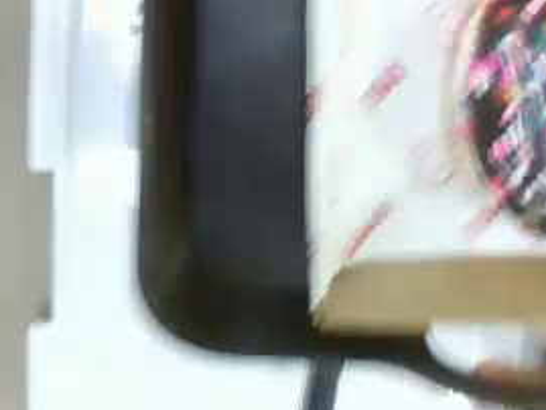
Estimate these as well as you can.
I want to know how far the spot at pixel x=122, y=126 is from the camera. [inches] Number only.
16.6
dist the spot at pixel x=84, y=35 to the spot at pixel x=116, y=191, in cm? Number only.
9.5
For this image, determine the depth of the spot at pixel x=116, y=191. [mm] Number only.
432
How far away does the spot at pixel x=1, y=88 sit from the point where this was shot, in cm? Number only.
41.0
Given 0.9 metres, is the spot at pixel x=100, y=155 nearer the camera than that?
Yep
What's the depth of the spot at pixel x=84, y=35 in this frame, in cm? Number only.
40.1
